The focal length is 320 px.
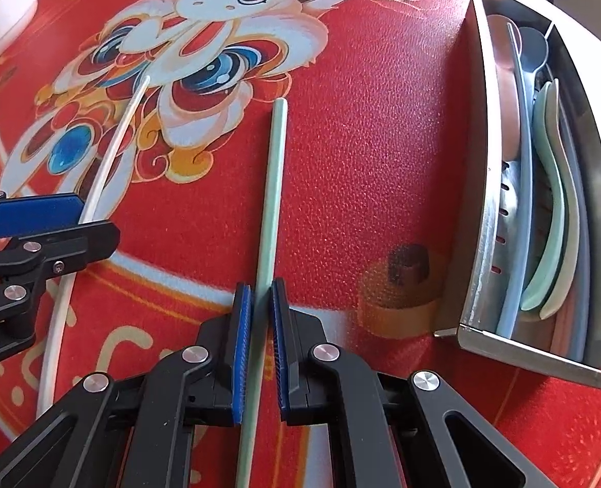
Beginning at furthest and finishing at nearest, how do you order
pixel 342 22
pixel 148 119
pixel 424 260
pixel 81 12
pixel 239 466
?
pixel 81 12 > pixel 342 22 > pixel 148 119 > pixel 424 260 > pixel 239 466

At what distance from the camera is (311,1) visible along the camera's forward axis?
203 mm

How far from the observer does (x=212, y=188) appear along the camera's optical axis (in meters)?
0.147

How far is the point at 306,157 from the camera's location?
0.500ft

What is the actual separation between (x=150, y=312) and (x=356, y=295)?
8.9cm

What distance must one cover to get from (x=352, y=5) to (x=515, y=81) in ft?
0.463

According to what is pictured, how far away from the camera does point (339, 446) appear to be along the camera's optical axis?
0.060 meters

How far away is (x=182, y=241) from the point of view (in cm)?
13.8

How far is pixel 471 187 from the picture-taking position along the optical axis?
0.433 feet

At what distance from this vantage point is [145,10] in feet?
0.685

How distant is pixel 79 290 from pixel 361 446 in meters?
0.144

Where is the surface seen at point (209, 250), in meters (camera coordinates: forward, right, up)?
(0.137, -0.040, -0.003)

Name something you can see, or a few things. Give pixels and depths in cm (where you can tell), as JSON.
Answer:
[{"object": "pale green chopstick", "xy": [273, 184], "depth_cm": 14.4}, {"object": "steel utensil holder", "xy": [477, 206]}]

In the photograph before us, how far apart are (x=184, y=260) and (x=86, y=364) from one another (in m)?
0.072

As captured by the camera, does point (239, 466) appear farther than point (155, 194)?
No

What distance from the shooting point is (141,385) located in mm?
70

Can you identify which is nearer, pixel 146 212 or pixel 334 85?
pixel 146 212

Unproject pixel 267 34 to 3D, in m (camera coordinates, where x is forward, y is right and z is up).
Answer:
(0.186, -0.019, 0.146)
